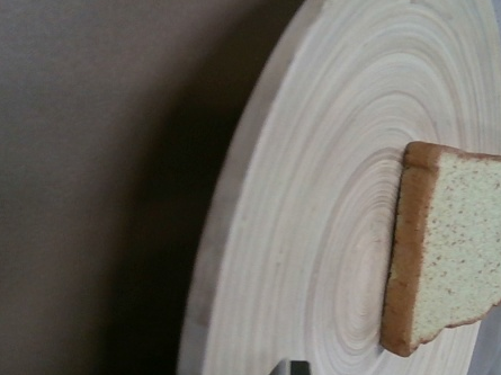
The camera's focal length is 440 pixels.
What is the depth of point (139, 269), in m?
0.119
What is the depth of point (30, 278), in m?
0.095
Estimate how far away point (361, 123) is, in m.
0.170
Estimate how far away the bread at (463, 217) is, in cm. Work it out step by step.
Physical size ≈ 10.0 cm
Endpoints: (449, 327), (472, 153)
Size in pixels = √((472 − 449)² + (327 − 153)²) = 176 px
Distance from the camera = focal length × physical size ÷ size in pixels = 440 × 10.0 ÷ 176 = 25.0 cm
